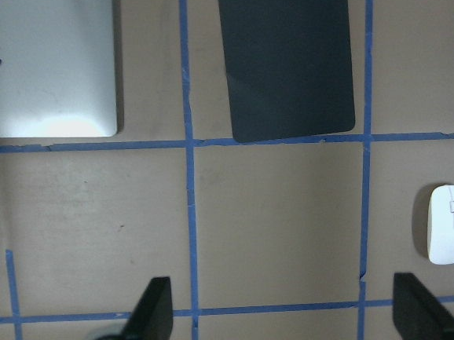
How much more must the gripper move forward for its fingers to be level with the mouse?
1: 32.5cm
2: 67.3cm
1
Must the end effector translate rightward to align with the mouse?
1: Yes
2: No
1
